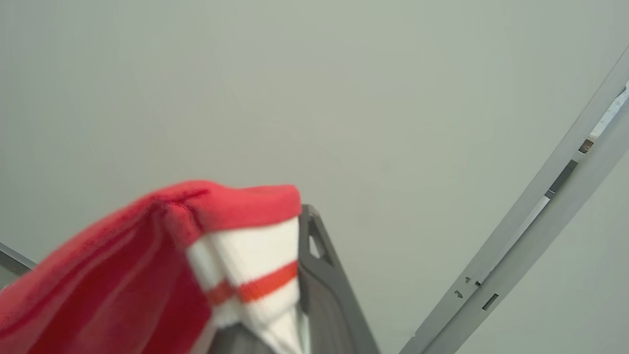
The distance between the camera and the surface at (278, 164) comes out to 57 centimeters.
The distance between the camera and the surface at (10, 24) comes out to 54 centimeters.
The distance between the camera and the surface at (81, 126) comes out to 57 centimeters.
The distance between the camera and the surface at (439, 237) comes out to 58 centimeters.
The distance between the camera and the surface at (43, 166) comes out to 60 centimeters.
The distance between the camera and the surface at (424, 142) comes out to 54 centimeters.
